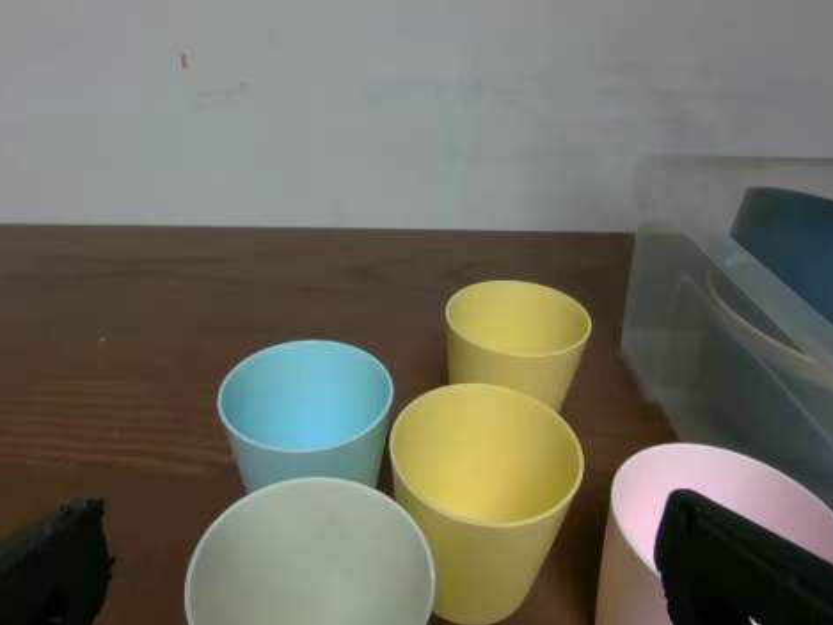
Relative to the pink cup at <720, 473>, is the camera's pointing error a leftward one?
yes
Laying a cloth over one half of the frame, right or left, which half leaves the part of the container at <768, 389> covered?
right
